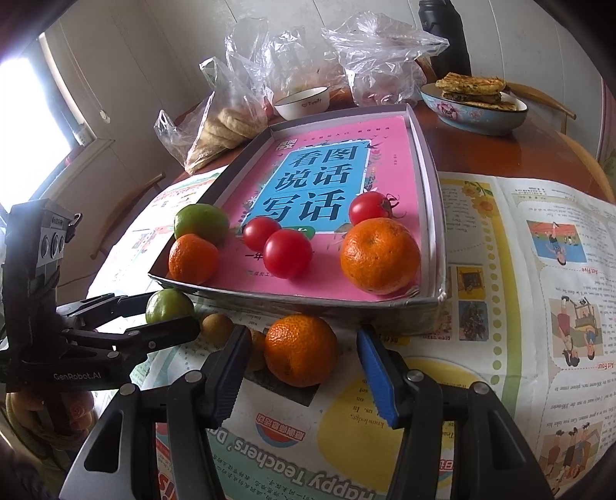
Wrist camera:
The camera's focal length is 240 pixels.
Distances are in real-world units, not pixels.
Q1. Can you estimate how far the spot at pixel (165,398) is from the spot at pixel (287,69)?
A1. 0.561 m

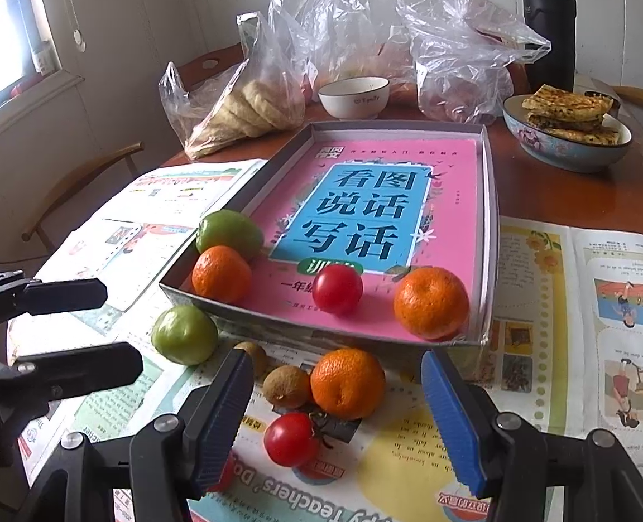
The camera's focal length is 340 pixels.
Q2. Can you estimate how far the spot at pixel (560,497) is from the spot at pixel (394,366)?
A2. 0.125 m

